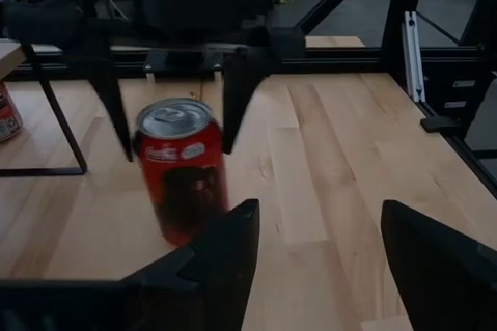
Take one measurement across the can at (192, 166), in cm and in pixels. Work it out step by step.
Actual span ≈ 5.8 cm
Edge pixels: (146, 181), (223, 156)
Span in pixels = √((223 - 146)² + (181 - 156)²) = 81 px
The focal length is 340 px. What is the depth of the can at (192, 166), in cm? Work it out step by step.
Distance from the camera = focal length × actual span / span in pixels = 340 × 5.8 / 81 = 24.3 cm
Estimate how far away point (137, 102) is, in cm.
49.2
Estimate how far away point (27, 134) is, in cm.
41.7
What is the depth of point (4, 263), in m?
0.280
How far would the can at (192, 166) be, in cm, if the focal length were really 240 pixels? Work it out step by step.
Distance from the camera = focal length × actual span / span in pixels = 240 × 5.8 / 81 = 17.2 cm
